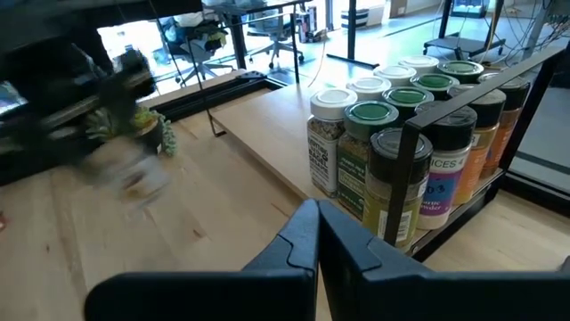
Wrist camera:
(1) From the viewpoint of this shot, is the spot at <300, 128> under 20 centimetres away? Write 1 for yes and 0 for no.
Solution: 0
(2) What depth does the camera see the spot at <385, 215> at? Round it. Don't use digits.
Solution: Twenty-two centimetres.
(3) What is the direct line distance between the spot at <209, 102> and the spot at <385, 215>? Round it. Don't use digits.
Solution: Fifty-three centimetres.
(4) the spot at <505, 20> vs the spot at <171, 136>, which is further away
Solution: The spot at <505, 20>.
(5) Tell me how far into the scene the spot at <209, 102> sits, measured from the camera. Round it. Don't use digits.
Solution: Sixty-five centimetres.
(6) Let me know the depth of the spot at <533, 65>. Round it. Don't use digits.
Solution: Twenty-two centimetres.
(7) From the camera, how far is the spot at <340, 284>? Round it. Don't use digits.
Solution: Seven centimetres.
